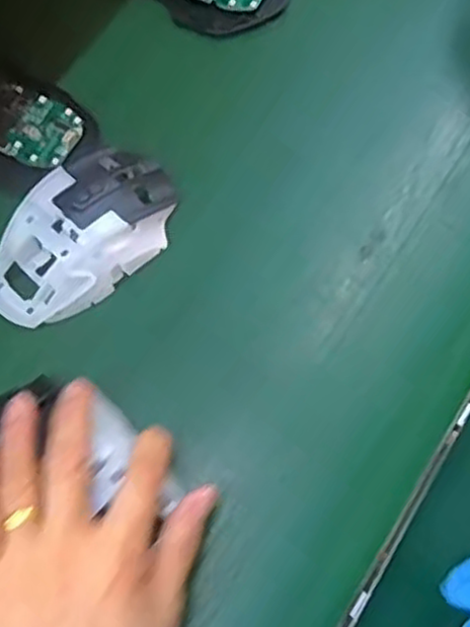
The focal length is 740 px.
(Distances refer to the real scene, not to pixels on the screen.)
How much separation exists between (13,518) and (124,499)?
0.047 m

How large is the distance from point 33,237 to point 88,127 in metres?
0.092

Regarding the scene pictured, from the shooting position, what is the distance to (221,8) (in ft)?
1.558

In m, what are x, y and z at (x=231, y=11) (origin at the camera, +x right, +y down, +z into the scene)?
(-0.002, -0.193, 0.475)

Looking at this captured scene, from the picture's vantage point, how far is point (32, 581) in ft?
0.980

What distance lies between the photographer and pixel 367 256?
41.5cm

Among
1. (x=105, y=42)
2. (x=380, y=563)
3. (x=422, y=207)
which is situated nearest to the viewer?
(x=380, y=563)

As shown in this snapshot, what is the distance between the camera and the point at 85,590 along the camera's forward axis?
296mm

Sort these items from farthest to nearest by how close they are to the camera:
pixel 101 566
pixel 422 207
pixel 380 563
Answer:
1. pixel 422 207
2. pixel 380 563
3. pixel 101 566

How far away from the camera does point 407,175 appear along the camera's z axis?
434 millimetres

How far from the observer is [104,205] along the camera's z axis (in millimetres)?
392

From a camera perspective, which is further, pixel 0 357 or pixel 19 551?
pixel 0 357

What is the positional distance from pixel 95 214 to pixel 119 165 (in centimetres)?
4.2

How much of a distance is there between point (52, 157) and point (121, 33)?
0.102 m

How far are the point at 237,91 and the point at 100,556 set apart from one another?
29.5 centimetres

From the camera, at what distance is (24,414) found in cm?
34.8

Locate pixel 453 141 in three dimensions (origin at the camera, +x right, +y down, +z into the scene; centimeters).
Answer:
(12.9, -10.2, 44.2)

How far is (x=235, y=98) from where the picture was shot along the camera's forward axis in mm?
466

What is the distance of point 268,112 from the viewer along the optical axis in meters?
0.469

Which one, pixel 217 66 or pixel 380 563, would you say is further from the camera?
pixel 217 66

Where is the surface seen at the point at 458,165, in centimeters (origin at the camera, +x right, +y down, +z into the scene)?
(13.1, -8.7, 43.9)

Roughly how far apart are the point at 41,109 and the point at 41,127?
1.3 cm

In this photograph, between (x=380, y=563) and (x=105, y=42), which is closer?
(x=380, y=563)
